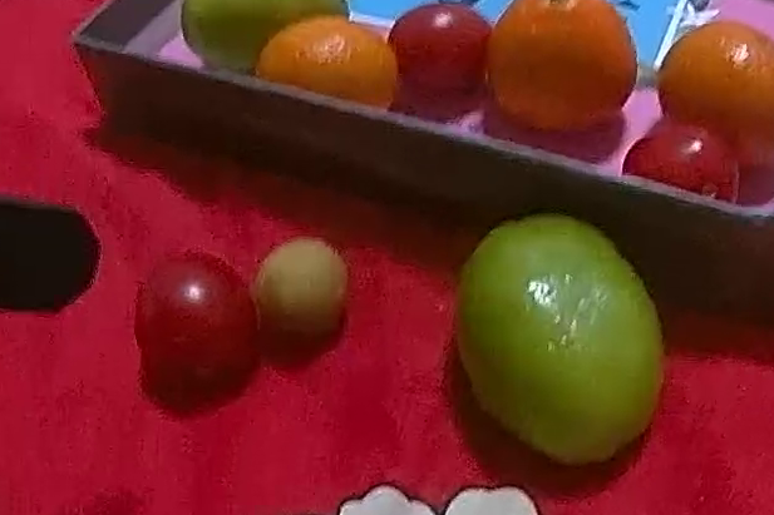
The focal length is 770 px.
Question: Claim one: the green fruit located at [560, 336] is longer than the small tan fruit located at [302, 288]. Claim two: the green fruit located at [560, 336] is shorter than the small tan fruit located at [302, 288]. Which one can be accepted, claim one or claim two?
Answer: claim one

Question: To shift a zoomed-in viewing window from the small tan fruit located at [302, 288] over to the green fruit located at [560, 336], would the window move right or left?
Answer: right

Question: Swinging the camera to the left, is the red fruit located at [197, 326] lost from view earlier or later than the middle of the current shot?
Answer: later

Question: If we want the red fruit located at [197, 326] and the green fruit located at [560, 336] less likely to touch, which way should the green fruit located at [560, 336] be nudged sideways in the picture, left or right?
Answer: right

